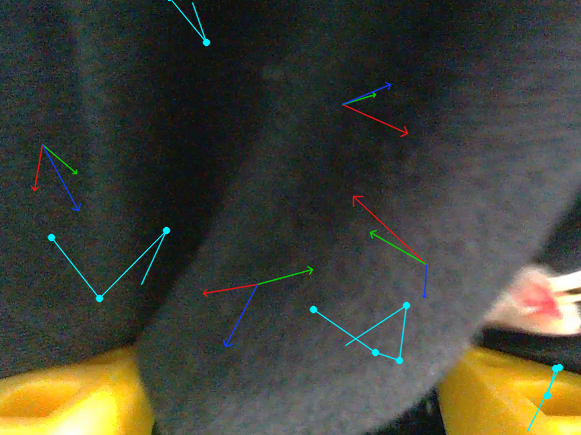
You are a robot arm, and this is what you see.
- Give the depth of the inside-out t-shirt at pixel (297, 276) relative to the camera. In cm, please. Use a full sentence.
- The distance from the camera to the inside-out t-shirt at pixel (297, 276) is 6.1 centimetres.
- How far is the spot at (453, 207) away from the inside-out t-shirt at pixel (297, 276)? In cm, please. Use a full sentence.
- Measured in 3D, the distance from the spot at (453, 207) to the inside-out t-shirt at pixel (297, 276) is 2.5 centimetres.
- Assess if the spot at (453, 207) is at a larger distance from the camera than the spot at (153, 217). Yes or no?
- No
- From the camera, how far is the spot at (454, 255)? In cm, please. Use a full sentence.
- The distance between the lens and the spot at (454, 255) is 5.8 centimetres.
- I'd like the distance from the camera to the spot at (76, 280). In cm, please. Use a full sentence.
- The camera sees the spot at (76, 280) at a depth of 8.0 centimetres.
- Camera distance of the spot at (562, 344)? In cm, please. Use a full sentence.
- The estimated depth of the spot at (562, 344) from the camera is 7.2 centimetres.
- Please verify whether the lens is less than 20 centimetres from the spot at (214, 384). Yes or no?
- Yes
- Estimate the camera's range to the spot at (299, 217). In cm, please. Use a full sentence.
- The range from the camera to the spot at (299, 217) is 6.0 centimetres.
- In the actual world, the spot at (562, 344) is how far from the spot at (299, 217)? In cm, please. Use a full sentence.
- Taking depth into account, the spot at (562, 344) and the spot at (299, 217) are 5.6 centimetres apart.
